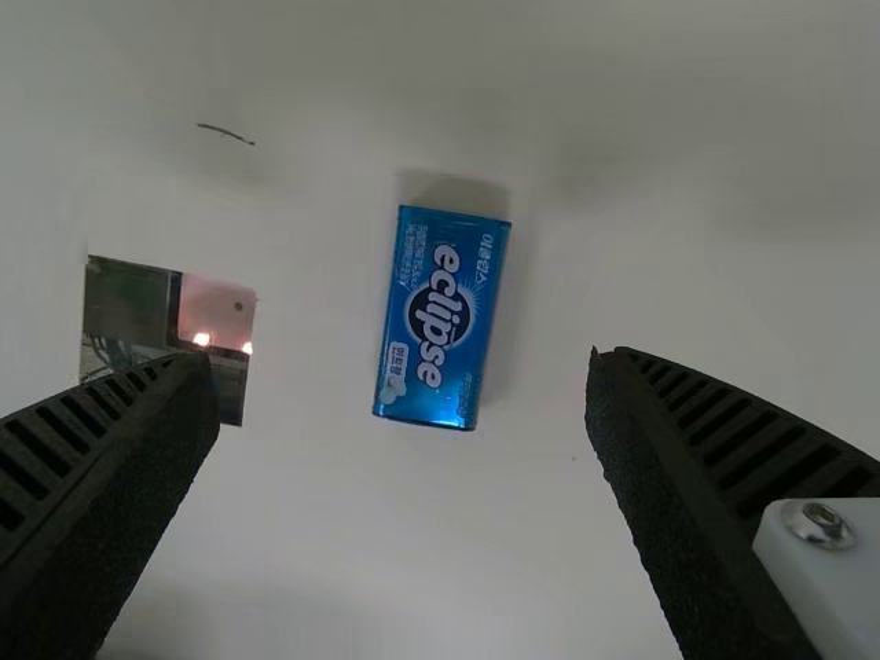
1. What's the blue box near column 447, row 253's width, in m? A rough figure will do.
0.04 m or so.
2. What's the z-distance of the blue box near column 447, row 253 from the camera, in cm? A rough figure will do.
Around 19 cm.
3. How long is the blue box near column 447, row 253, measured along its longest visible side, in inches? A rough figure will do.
Around 3 in, longest side.
